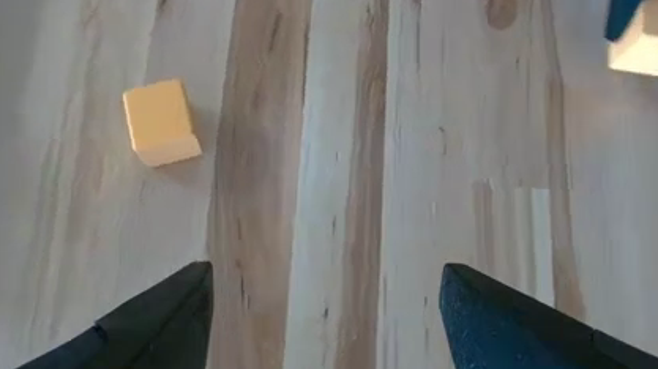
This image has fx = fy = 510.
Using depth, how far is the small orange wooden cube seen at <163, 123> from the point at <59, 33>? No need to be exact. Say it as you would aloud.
four inches

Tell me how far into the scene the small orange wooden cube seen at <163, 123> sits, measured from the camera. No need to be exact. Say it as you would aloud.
nine inches

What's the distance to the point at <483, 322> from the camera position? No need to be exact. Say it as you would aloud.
three inches

